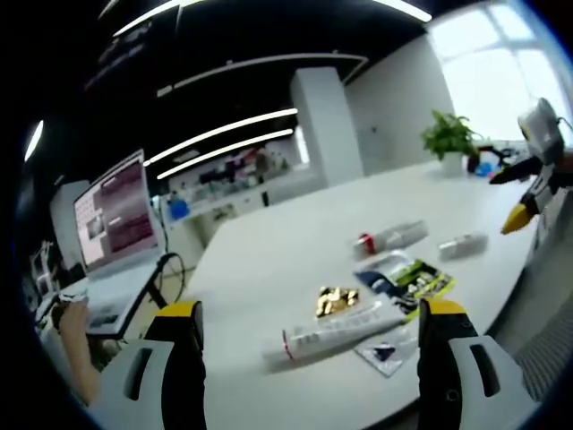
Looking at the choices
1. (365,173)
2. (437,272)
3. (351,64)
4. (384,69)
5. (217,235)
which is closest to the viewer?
(437,272)

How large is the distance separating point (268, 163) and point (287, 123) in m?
1.49

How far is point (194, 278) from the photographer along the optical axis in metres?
0.48

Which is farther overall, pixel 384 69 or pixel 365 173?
pixel 365 173

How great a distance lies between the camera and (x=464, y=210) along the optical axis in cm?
41.2

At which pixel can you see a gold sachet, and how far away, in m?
(336,300), 0.265 m

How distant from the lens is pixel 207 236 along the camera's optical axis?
286.7 cm

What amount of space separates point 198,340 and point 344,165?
2.98m

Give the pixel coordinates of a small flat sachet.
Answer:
[386,351]

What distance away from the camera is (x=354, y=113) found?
3.12 meters

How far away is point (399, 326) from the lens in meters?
0.20

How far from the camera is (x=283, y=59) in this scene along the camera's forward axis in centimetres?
204.6

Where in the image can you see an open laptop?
(115, 215)

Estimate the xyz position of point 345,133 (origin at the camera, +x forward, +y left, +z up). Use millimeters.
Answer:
(2700, -606, 1351)

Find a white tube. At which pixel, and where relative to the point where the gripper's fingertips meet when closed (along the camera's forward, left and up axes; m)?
[330,334], offset (0.072, -0.032, -0.083)

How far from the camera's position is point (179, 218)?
7.502 feet

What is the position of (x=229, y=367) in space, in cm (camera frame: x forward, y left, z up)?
(18.9, 10.5, -20.1)

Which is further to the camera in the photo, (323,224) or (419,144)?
(419,144)

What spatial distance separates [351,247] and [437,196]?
430mm

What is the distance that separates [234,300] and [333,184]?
266.0 cm

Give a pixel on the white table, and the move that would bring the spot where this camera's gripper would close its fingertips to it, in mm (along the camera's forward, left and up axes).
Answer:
(295, 224), offset (591, 38, 39)

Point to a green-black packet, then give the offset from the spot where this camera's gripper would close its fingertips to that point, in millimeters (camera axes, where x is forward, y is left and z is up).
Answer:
[410,279], offset (143, -172, -43)

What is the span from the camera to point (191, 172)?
4.13m
